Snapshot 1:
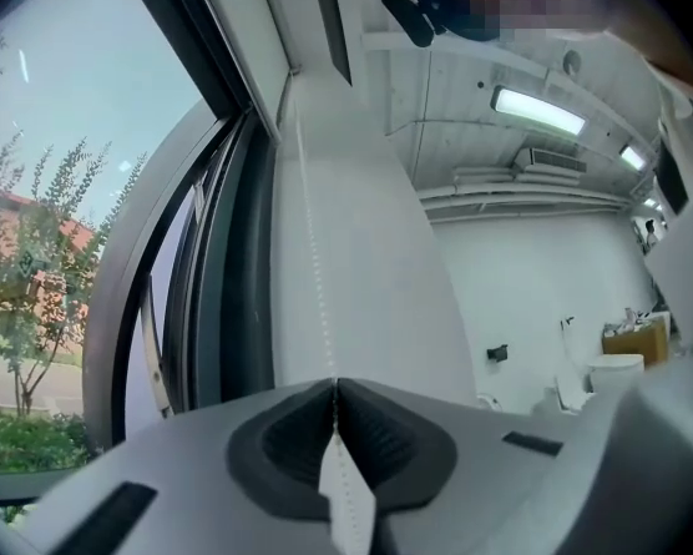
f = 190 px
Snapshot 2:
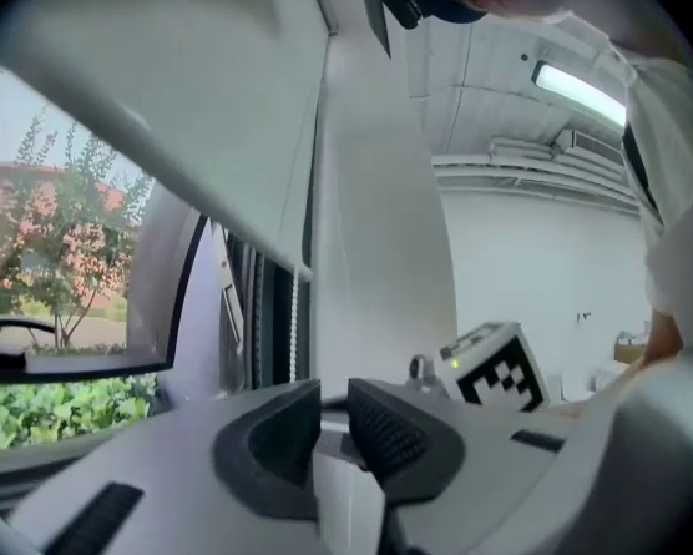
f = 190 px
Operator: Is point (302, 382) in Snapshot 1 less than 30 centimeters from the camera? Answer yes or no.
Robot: yes
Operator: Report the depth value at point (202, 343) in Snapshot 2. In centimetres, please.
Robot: About 29.0 centimeters.
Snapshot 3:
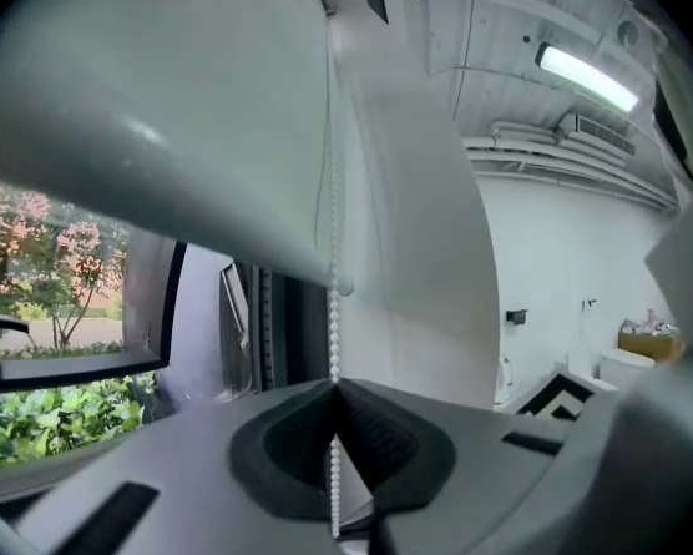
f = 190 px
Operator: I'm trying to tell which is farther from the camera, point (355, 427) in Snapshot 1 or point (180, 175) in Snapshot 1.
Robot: Farther: point (180, 175) in Snapshot 1
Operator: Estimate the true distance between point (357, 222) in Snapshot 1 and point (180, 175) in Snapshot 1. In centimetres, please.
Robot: ~33.1 centimeters
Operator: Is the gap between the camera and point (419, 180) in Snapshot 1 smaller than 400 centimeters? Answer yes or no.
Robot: yes
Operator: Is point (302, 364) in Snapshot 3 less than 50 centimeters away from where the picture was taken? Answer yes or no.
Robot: yes
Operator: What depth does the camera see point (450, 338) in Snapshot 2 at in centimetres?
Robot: 24.7 centimeters.
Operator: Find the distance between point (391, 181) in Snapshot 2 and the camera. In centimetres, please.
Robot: It's about 31.5 centimeters away.
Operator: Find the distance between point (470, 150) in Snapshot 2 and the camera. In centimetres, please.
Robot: That's 162.2 centimeters.
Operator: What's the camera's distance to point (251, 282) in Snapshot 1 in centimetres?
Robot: Close to 20.6 centimeters.
